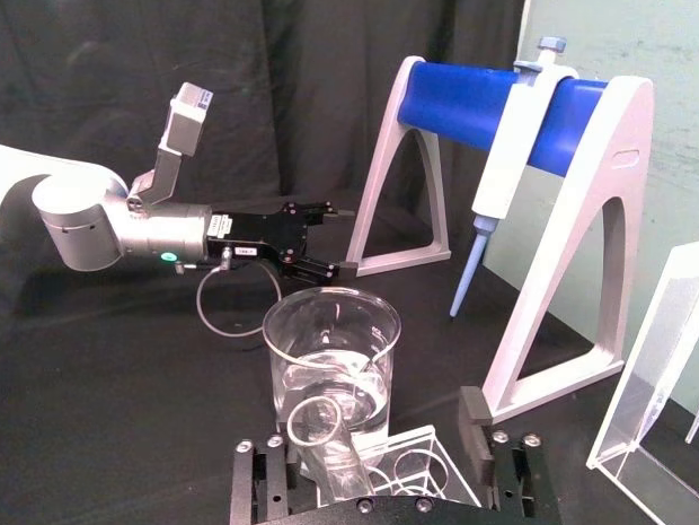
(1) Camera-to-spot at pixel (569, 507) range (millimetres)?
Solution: Roughly 316 millimeters.
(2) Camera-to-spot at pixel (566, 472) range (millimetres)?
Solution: Roughly 341 millimeters.
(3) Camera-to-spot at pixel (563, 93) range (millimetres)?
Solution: Roughly 332 millimeters.
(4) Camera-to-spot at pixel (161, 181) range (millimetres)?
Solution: Roughly 381 millimeters.
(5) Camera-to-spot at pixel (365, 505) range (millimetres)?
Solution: Roughly 99 millimeters.
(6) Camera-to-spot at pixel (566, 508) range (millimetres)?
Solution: Roughly 315 millimeters.
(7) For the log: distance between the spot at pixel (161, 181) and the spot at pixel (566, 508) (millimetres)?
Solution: Around 406 millimeters, point to point.
